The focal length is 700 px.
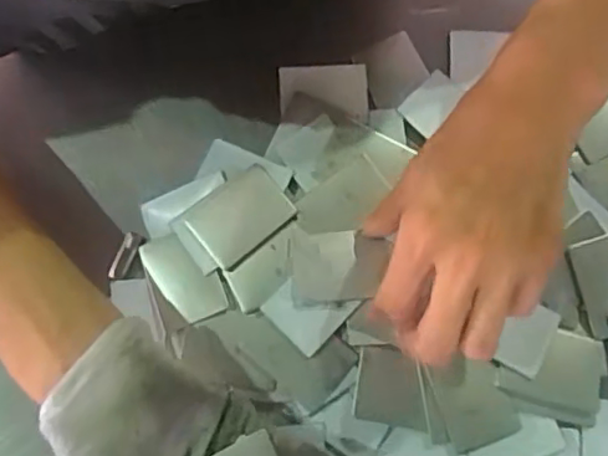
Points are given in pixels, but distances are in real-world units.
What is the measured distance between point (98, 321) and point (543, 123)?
0.20 m

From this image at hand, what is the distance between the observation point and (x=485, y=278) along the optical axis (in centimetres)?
28.5

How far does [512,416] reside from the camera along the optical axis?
0.35m

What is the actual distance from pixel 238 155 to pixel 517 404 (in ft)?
0.61

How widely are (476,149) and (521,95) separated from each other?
2.7 cm

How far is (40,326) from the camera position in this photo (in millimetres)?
290

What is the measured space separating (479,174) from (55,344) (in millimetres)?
185

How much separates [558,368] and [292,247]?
143 mm

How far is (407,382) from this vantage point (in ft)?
1.16

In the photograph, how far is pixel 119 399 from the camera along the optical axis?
28.7cm

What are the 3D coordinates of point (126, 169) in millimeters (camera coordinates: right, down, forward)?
(-96, -32, 373)

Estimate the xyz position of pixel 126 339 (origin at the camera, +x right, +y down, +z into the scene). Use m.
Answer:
(-0.075, 0.046, 0.297)

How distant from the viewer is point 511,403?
35.4cm

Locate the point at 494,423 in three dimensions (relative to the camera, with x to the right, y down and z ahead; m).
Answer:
(0.091, 0.092, 0.354)

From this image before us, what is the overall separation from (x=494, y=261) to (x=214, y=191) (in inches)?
6.02

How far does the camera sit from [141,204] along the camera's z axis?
1.216ft

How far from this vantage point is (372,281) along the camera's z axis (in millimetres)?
352

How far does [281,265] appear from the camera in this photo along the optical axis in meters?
0.36
